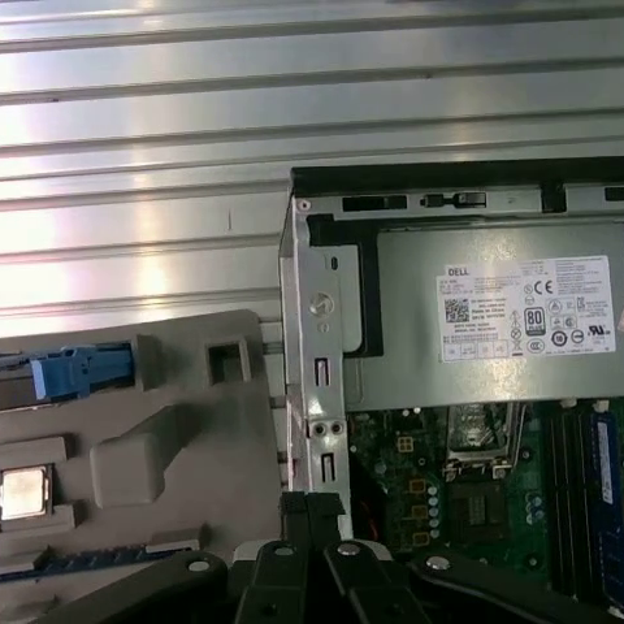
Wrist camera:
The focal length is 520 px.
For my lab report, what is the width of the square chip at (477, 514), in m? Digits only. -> 0.041
